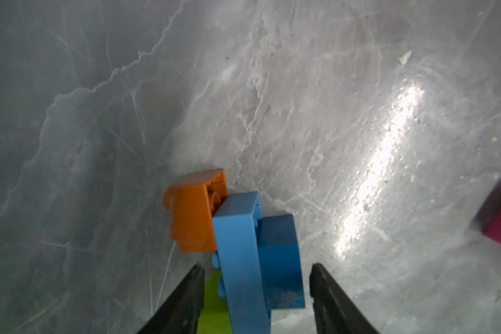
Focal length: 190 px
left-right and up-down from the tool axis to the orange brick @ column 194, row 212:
Left by 3 centimeters, up by 3 centimeters
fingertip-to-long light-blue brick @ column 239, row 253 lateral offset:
Left by 1 centimeter
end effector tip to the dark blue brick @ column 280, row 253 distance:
2 centimeters
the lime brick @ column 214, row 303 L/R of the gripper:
Left
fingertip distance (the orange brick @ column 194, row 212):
4 centimeters
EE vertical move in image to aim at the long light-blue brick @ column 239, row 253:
Up
